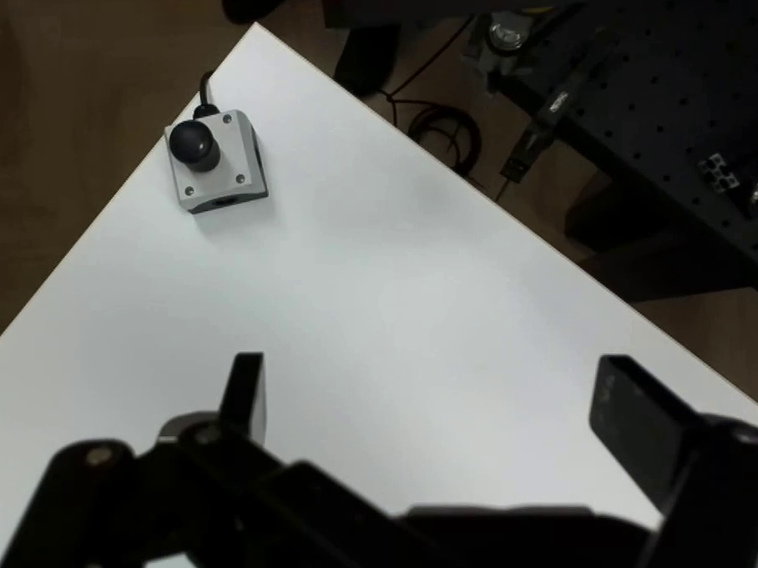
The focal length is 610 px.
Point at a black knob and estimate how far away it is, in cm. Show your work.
Location: (194, 147)
Endpoints: (175, 126), (215, 166)
Apparent span = sqrt((215 - 175)^2 + (166 - 126)^2) = 57 px
Physical span ≈ 4.7 cm
Distance = focal length * physical span / apparent span = 610 * 4.7 / 57 = 50.3 cm
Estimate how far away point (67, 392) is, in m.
0.616
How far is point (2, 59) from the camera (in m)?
1.469
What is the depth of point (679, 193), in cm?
51.3
